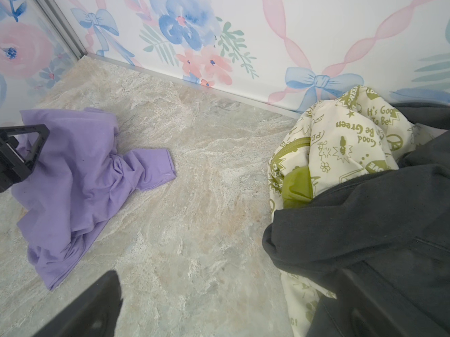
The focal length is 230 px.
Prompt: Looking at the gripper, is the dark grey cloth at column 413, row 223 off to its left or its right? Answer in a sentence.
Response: To grasp the dark grey cloth at column 413, row 223, the jaws have to slide right.

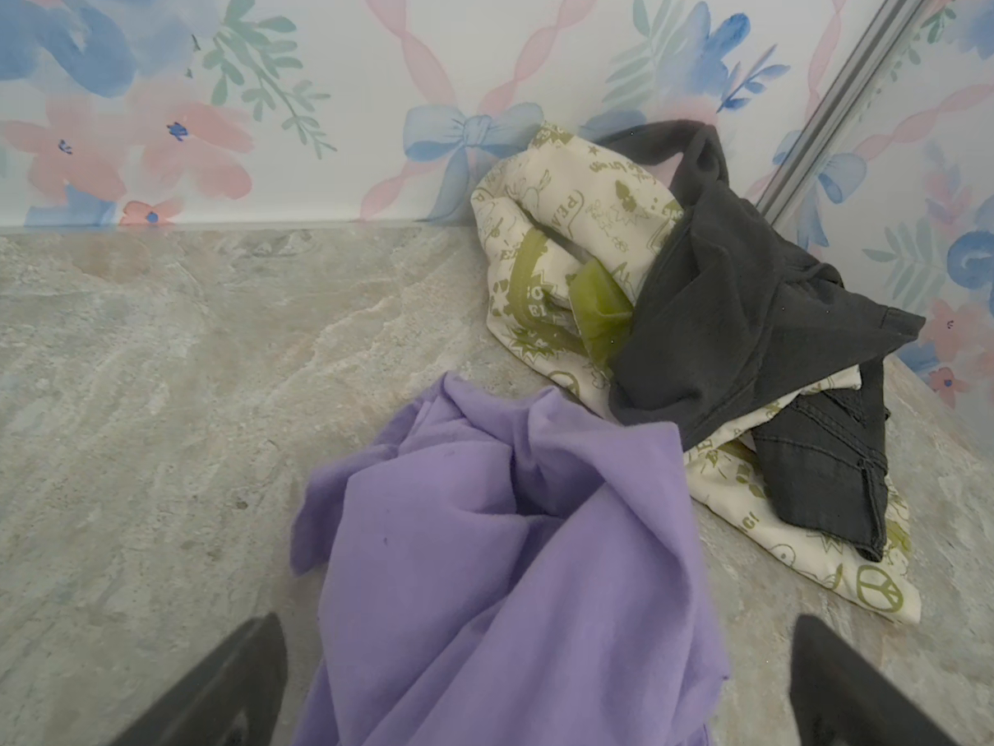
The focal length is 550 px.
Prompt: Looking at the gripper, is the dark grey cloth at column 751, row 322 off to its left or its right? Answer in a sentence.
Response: To grasp the dark grey cloth at column 751, row 322, the jaws have to slide right.

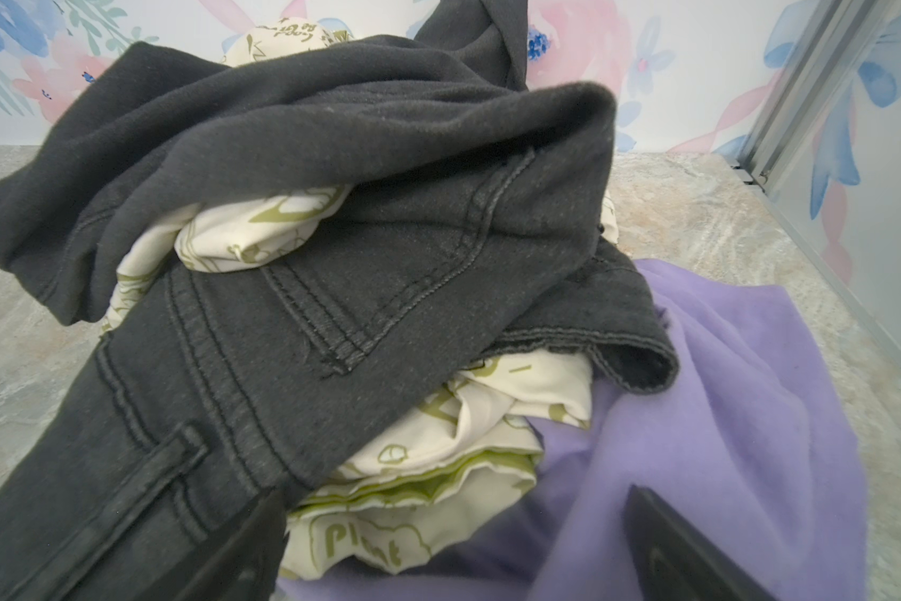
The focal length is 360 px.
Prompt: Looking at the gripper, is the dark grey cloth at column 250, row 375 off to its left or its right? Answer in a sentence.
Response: To grasp the dark grey cloth at column 250, row 375, the jaws have to slide left.

